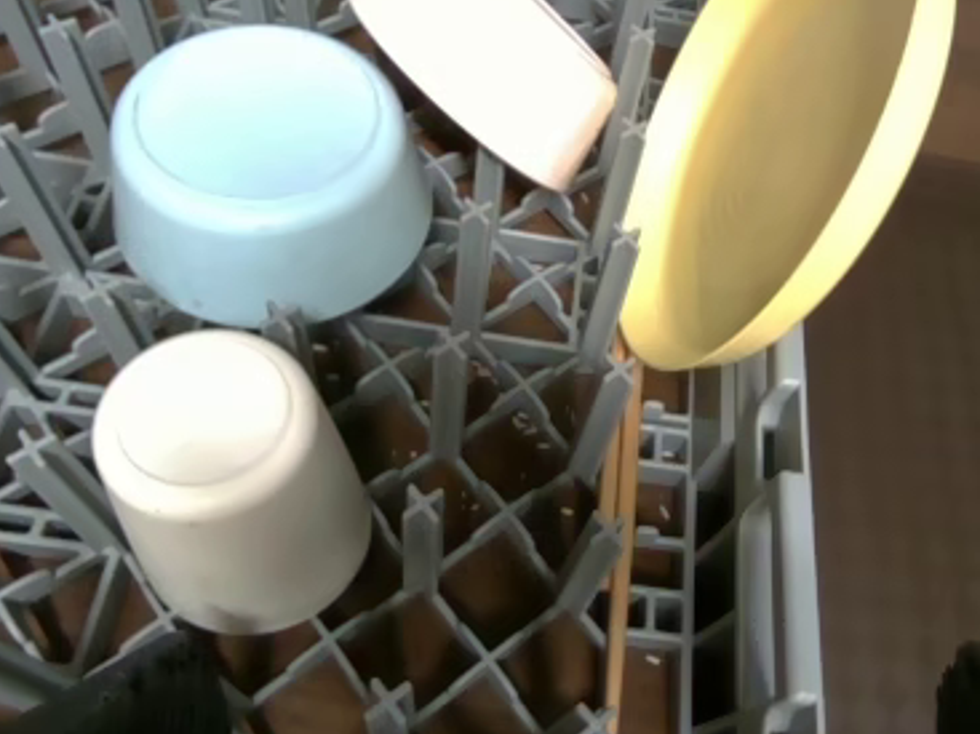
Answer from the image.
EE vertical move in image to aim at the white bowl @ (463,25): Up.
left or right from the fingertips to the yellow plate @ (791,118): Right.
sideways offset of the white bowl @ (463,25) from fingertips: 43 mm left.
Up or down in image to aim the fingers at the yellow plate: Up.
